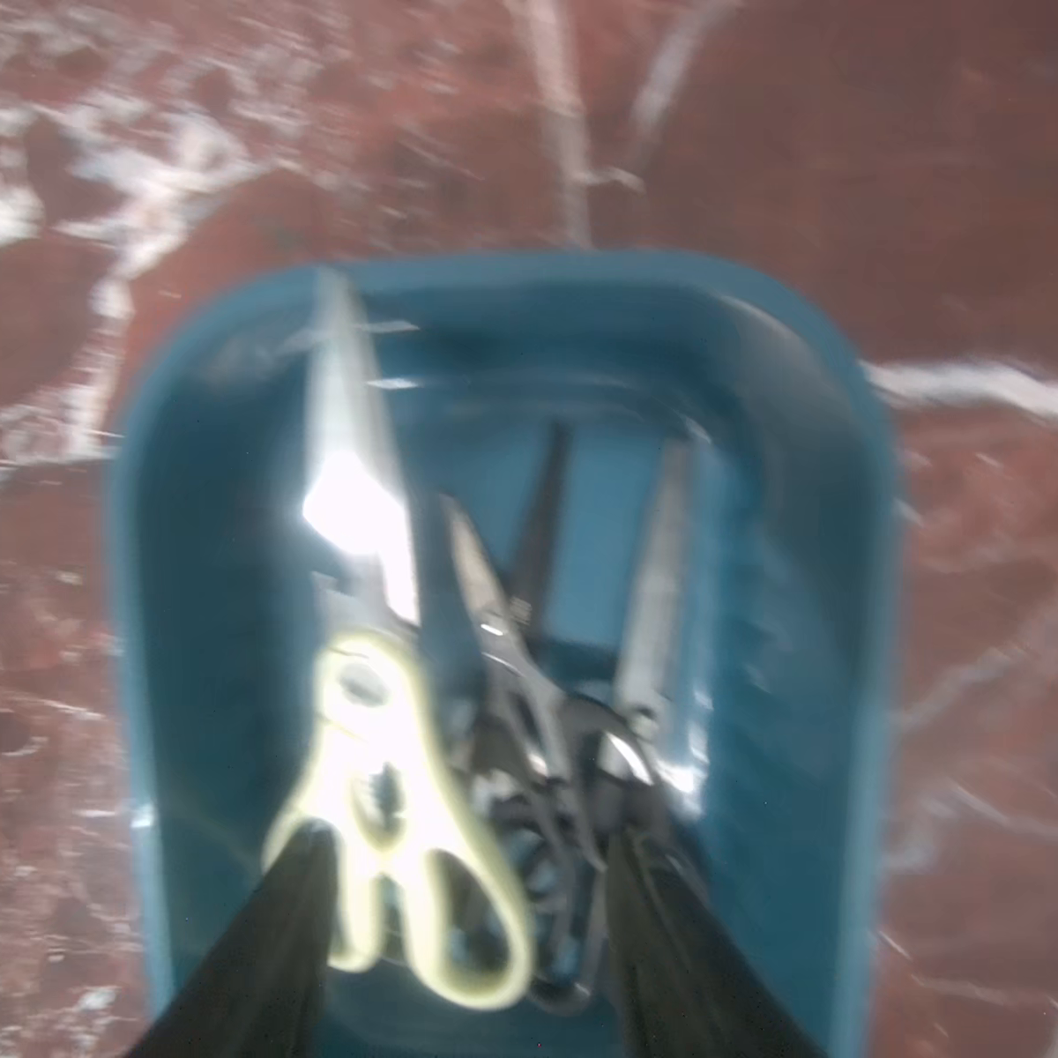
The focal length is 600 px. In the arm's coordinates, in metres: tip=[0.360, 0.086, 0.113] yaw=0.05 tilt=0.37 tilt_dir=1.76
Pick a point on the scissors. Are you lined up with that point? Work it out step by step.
Scissors: at (378, 736)
Spot straight below the gripper: (487, 665)
Offset right in the image ≈ -0.026 m
Offset up in the image ≈ -0.006 m
Image right, in the arm's axes = (cos(yaw), sin(yaw)) = (cos(0.05), sin(0.05)) = (0.999, 0.050)
Image up, in the arm's axes = (-sin(yaw), cos(yaw)) = (-0.050, 0.999)
Move = offset right * image right + offset up * image up = -0.026 * (0.999, 0.050) + (-0.006) * (-0.050, 0.999) = (-0.026, -0.007) m
Target = tip + move = (0.360, 0.086) + (-0.026, -0.007) = (0.334, 0.079) m
Distance to move = sqrt((-0.026)^2 + (-0.007)^2) = 0.027 m
Lined up (within 0.02 m)? 0.027 >= 0.02, so no
